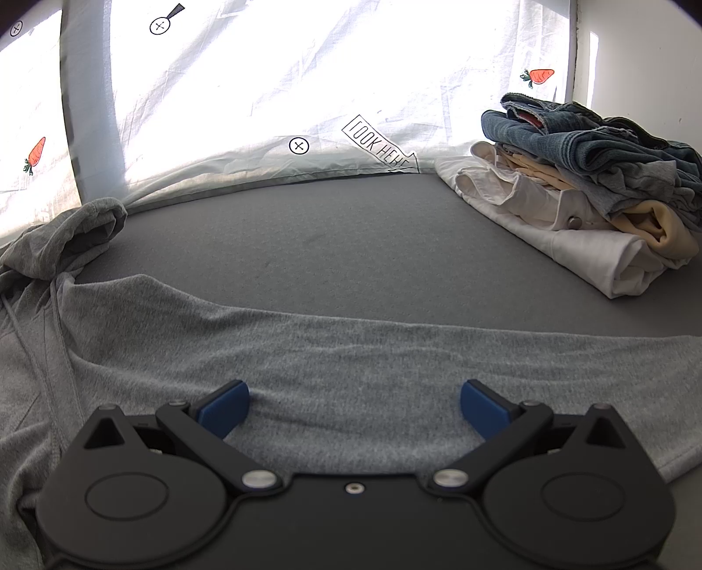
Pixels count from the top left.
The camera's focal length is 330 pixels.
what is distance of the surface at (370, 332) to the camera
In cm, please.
18.4 cm.
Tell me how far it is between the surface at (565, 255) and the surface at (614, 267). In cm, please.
5.2 cm.
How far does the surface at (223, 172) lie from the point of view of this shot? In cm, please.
39.8 cm.
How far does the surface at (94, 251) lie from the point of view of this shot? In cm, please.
26.7 cm.
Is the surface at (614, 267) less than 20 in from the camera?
Yes.
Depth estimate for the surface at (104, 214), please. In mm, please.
245 mm.
